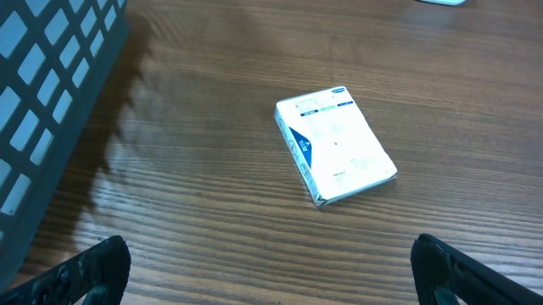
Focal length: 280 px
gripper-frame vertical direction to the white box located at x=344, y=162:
Down.
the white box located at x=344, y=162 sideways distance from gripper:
65 mm right.
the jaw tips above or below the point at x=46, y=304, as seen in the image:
Above.
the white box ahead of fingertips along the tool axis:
150 mm.
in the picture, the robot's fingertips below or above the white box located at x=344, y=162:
Below.
